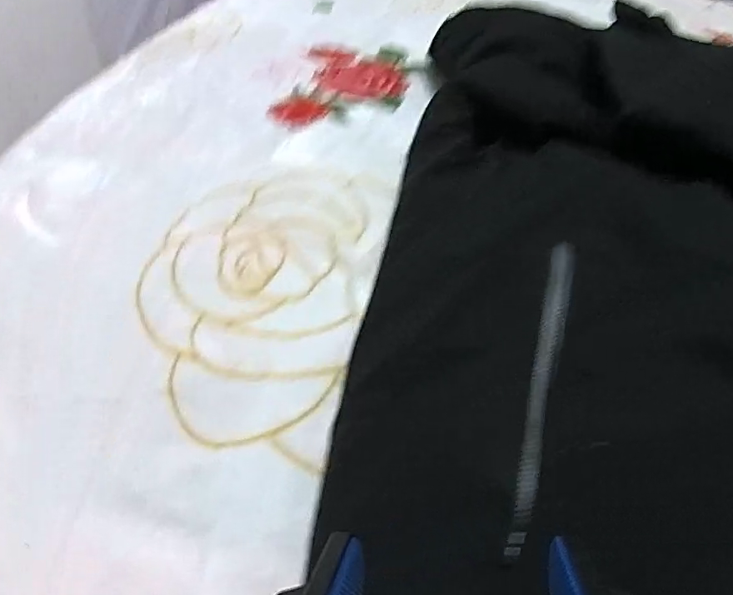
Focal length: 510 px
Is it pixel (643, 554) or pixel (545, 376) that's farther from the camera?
As for pixel (643, 554) and pixel (545, 376), the farther away is pixel (545, 376).

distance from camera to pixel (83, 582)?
The estimated depth of pixel (83, 582) from the camera is 6.5 inches.

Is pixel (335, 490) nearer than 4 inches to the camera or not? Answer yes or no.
No

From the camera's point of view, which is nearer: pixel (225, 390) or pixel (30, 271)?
For pixel (225, 390) versus pixel (30, 271), closer to the camera is pixel (225, 390).

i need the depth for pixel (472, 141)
As far as I can tell, pixel (472, 141) is 12.3 inches from the camera.

